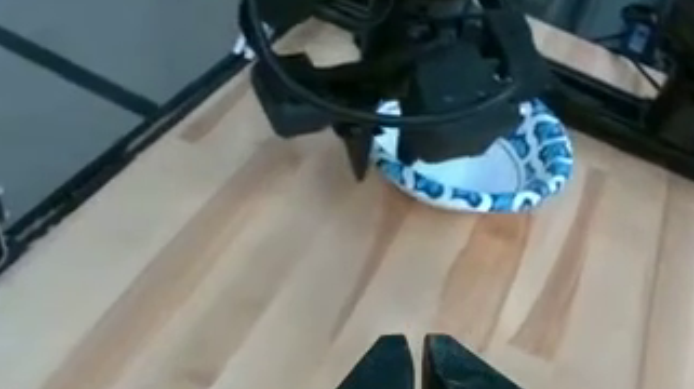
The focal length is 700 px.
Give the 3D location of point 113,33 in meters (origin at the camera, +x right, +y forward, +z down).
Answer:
(-0.715, 2.246, -0.490)

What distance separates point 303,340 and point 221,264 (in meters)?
0.077

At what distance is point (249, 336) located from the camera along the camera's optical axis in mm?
419

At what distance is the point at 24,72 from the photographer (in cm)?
201.6

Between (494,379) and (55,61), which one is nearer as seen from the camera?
(494,379)

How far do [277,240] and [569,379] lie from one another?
0.698 ft

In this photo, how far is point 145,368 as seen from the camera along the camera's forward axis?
38.8cm

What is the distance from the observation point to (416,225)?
1.719 feet

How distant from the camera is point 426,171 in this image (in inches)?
21.91

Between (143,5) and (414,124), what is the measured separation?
7.311 ft

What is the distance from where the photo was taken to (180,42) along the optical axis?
2.293 m

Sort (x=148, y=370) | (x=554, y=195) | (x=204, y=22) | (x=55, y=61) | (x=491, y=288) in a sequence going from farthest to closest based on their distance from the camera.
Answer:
(x=204, y=22) > (x=55, y=61) > (x=554, y=195) > (x=491, y=288) > (x=148, y=370)

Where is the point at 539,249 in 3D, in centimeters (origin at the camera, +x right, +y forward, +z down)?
(14.7, 53.3, 4.2)

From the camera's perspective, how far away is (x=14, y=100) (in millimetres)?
1916

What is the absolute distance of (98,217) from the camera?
0.465 meters

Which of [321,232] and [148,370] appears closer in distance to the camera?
[148,370]

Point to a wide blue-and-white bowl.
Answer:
(474, 171)

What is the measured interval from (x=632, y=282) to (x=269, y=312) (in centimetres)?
28.0
